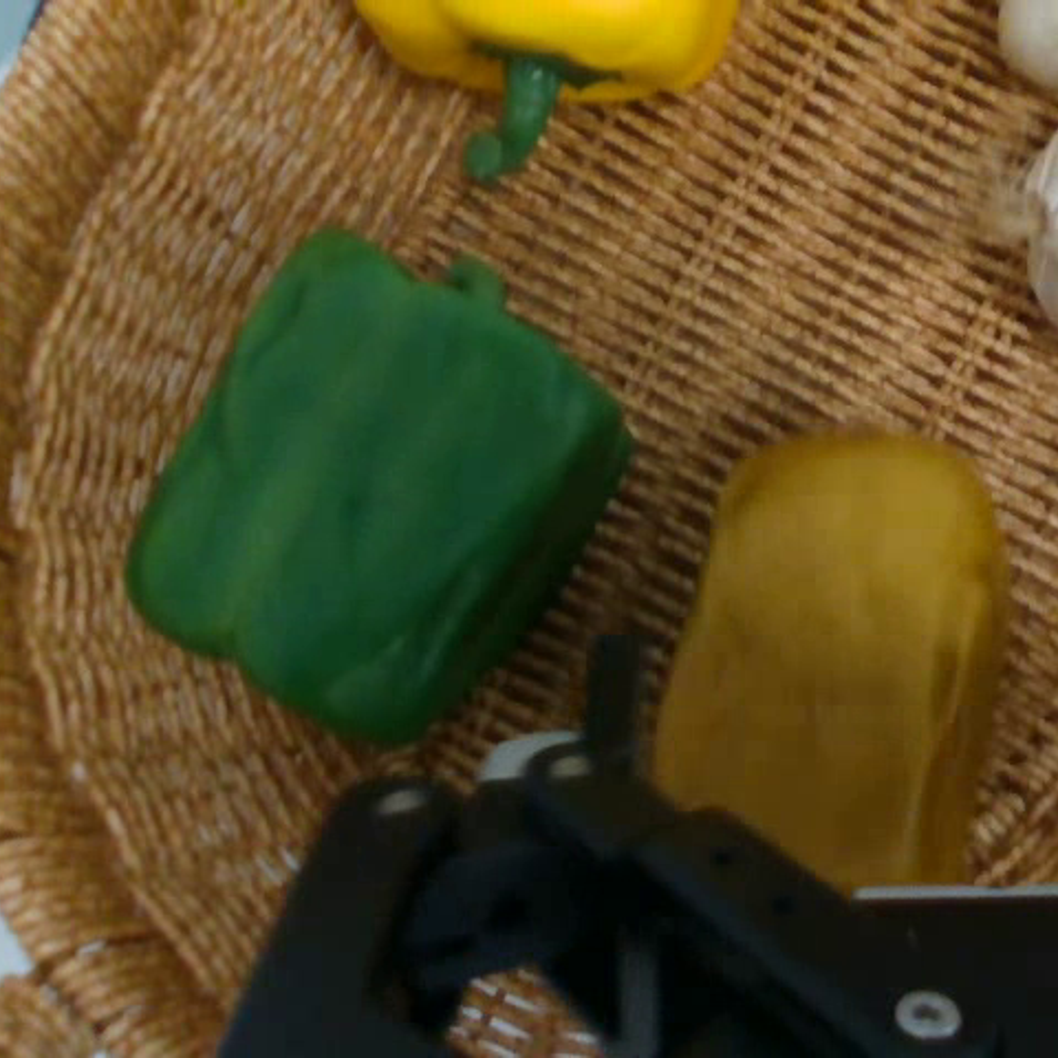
Input: Shove the green bell pepper @ (378, 488) away from the potato: does it go right or left in this picture?
Output: left
Input: Does the left side of the frame lie nearer to the potato than the right side does?
Output: no
Input: If y coordinates were measured upward from the bottom edge of the photo, which of the potato or the green bell pepper @ (378, 488) would have the smaller y?
Output: the potato
Input: For a person standing opposite the camera and facing it, which side of the green bell pepper @ (378, 488) is the yellow bell pepper @ (554, 34) on from their point of view, right or left?
Output: left
Input: Ranked by vertical place in the image, with rank 1 nearest the top edge, which of the potato or the green bell pepper @ (378, 488) has the higher-numbered rank?
Output: the potato
Input: Panning which way, left or right, would carry the basket @ (102, 289) out of view before it ever reaches the centre?
Output: right
